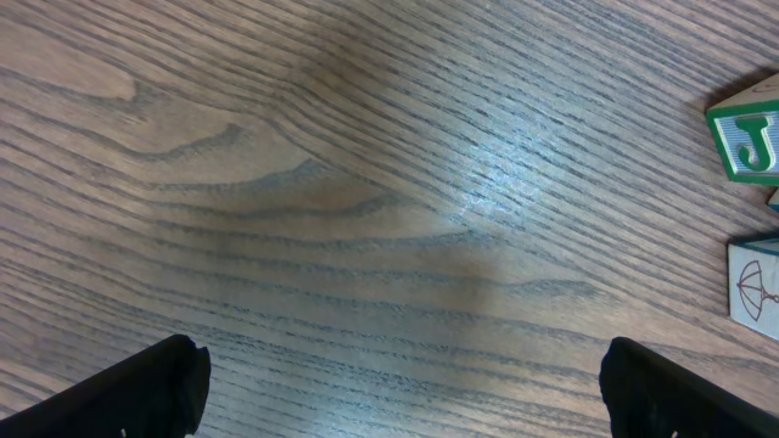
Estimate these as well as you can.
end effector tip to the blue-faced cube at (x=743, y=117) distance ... 5.4 in.
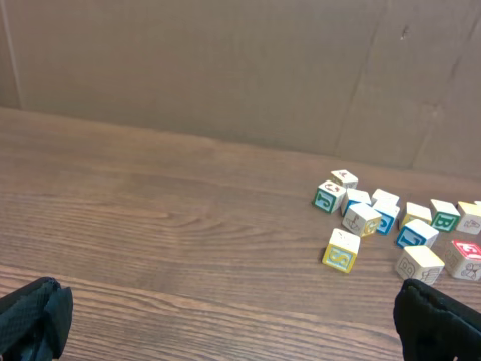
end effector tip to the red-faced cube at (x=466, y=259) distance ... 14.7 in.
